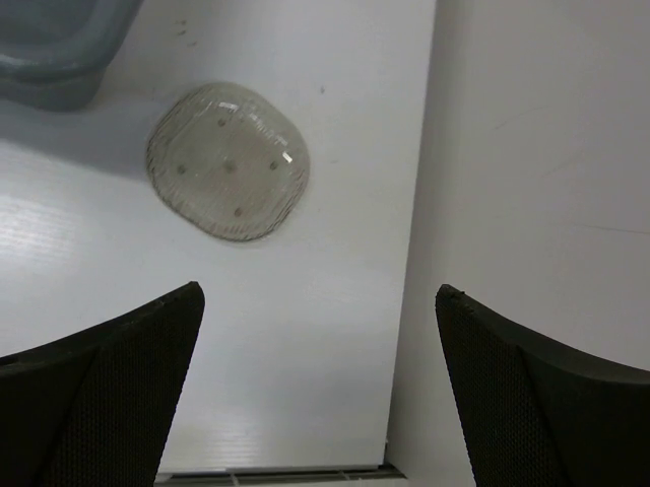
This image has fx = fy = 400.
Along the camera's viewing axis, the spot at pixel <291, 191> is 414 mm out.
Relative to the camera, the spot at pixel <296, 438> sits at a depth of 394 mm.
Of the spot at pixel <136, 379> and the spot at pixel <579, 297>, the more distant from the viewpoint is the spot at pixel <579, 297>.
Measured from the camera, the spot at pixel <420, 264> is 470 mm away.
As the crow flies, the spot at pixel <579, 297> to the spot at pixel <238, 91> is 356 mm.
